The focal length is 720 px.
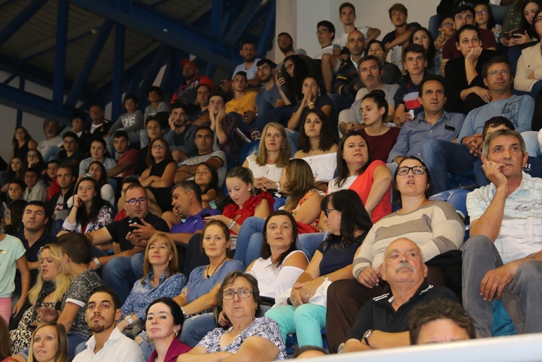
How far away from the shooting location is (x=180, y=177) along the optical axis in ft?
19.5

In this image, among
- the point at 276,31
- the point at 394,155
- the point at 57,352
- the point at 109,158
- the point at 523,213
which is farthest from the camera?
the point at 276,31

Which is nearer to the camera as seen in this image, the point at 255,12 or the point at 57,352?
the point at 57,352

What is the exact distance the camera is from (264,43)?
994 centimetres

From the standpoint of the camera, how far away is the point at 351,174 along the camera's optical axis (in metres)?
4.22

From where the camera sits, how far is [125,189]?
545cm

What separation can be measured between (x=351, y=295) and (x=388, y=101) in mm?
2897

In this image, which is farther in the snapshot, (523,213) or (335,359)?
(523,213)

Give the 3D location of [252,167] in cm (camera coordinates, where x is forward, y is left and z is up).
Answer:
(523, 14, 10)

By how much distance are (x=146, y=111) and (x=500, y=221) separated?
6062mm

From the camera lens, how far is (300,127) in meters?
5.18

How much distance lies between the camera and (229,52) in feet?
26.9

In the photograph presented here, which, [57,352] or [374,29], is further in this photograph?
[374,29]

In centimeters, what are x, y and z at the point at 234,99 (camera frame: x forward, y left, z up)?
(722, 36, 81)

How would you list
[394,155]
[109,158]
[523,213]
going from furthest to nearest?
[109,158], [394,155], [523,213]

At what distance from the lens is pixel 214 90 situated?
7.14 meters

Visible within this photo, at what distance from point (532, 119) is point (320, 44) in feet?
13.4

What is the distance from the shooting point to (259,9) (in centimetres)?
1020

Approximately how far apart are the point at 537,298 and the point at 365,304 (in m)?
0.63

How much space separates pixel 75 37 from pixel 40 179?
4.92 metres

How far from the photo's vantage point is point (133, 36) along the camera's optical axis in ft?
39.7

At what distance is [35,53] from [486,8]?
30.1 ft

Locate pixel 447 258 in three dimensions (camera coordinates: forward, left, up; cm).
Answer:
(287, -70, -31)
